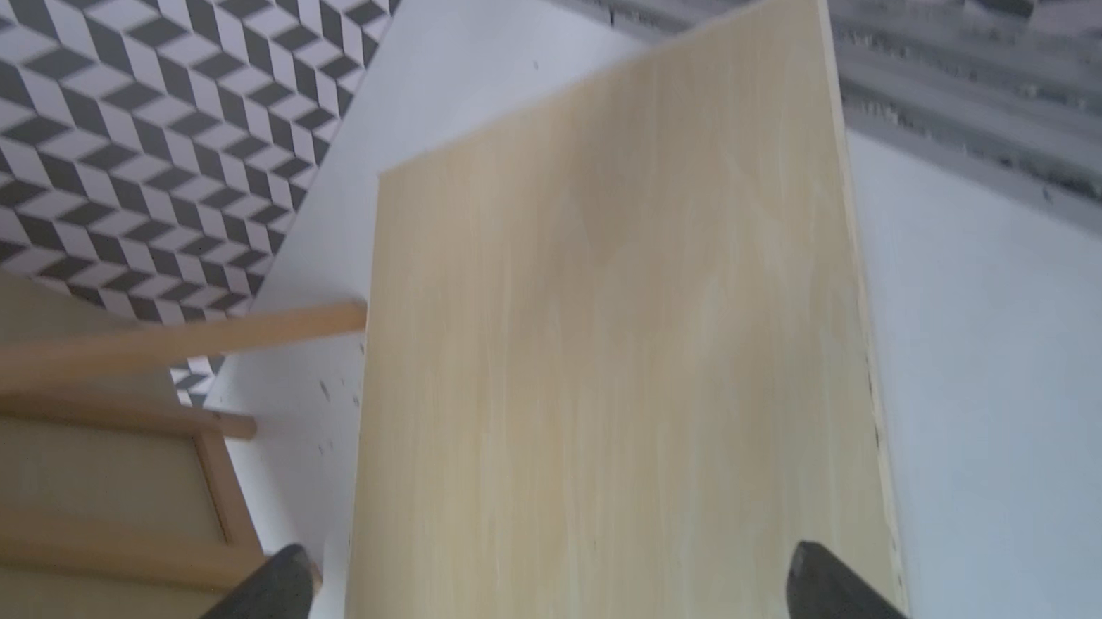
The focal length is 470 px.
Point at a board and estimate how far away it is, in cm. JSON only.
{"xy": [621, 420], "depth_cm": 21.3}
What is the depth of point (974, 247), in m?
0.162
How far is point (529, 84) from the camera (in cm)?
29.1
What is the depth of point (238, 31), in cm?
38.3
